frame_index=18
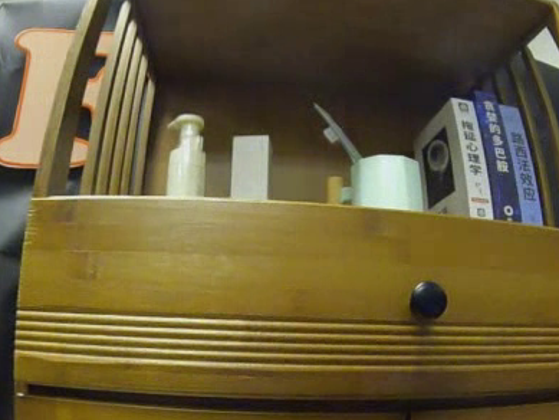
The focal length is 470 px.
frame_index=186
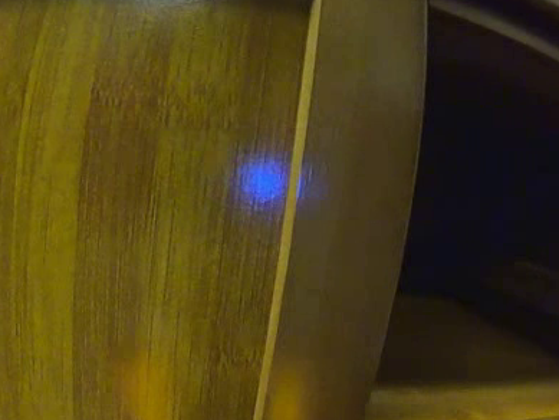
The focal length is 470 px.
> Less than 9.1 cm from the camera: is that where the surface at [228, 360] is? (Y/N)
N
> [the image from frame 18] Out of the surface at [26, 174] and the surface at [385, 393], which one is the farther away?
the surface at [26, 174]
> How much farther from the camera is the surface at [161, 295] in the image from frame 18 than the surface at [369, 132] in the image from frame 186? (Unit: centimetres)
15.8 cm
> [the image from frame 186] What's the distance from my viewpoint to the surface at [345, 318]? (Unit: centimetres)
12.8 cm
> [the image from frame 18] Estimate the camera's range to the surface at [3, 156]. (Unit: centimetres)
71.4 cm
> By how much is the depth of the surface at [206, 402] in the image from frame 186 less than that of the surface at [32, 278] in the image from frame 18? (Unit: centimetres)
15.1 cm
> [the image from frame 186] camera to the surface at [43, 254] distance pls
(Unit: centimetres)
11.4 cm
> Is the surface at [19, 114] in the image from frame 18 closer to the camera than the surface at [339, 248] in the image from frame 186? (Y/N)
N
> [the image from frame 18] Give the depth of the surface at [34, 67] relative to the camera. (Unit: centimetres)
78.1 cm
